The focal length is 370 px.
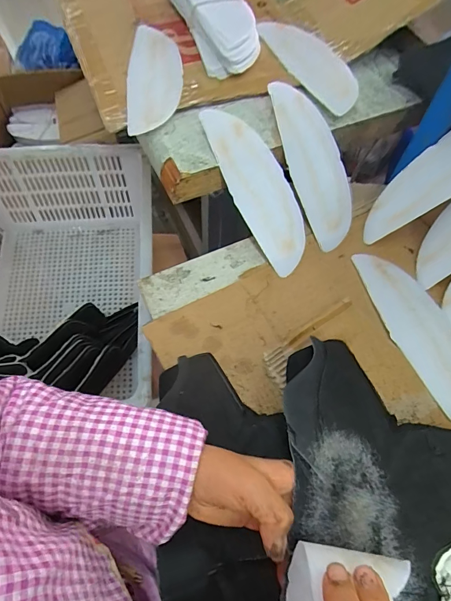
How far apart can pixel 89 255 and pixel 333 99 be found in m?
0.602

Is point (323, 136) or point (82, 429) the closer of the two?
point (82, 429)

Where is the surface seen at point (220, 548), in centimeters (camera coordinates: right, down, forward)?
(-0.5, 22.0, 29.9)

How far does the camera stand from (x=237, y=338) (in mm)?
424

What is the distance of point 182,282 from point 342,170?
252 mm

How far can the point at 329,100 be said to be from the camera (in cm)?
54.0

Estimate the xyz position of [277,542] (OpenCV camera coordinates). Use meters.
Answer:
(0.034, 0.159, 0.222)

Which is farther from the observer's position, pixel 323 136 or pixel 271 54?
pixel 271 54

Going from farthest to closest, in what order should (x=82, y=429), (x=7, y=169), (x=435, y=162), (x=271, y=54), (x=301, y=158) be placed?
(x=7, y=169), (x=271, y=54), (x=301, y=158), (x=435, y=162), (x=82, y=429)

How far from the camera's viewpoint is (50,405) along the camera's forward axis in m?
0.280

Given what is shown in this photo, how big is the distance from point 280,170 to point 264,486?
1.290ft

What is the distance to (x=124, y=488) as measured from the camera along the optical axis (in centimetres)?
25.3

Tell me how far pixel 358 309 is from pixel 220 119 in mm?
291

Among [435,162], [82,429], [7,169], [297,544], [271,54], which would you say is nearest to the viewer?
[297,544]

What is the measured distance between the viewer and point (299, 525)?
0.246 metres

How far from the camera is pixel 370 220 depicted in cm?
50.1

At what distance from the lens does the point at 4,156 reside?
81.3 cm

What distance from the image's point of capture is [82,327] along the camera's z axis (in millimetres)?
601

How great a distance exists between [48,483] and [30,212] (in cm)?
79.1

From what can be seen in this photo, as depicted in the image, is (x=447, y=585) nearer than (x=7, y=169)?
Yes

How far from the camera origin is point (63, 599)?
0.199m

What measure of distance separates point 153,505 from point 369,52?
632 millimetres

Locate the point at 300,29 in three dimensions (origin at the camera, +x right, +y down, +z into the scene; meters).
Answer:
(0.103, -0.364, 0.584)
